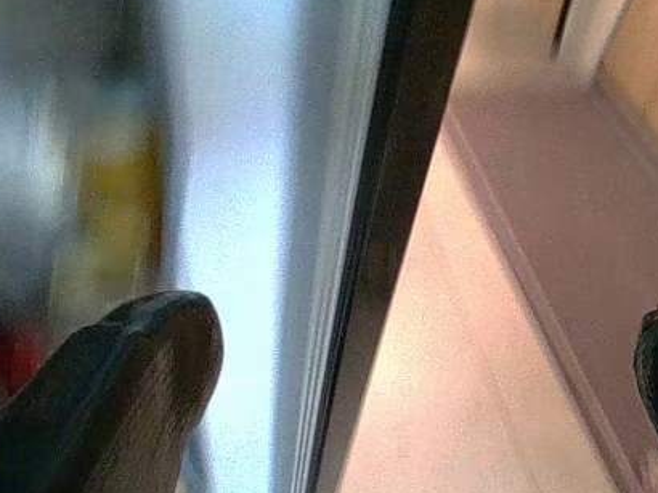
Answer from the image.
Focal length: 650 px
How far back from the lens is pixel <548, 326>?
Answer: 97.8cm.
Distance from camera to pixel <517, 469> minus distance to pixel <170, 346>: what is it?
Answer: 75.9cm.
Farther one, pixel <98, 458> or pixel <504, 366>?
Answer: Pixel <504, 366>.
